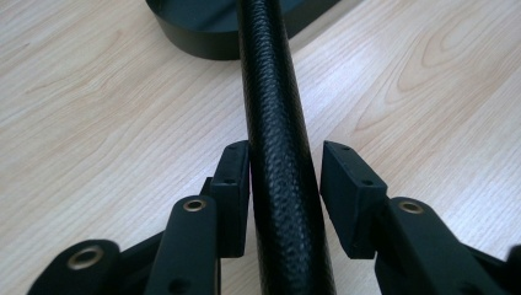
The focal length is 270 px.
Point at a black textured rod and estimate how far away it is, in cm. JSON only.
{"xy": [294, 255], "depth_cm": 7.7}
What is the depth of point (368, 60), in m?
0.208
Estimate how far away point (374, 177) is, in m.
0.077
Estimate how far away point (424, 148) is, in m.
0.176
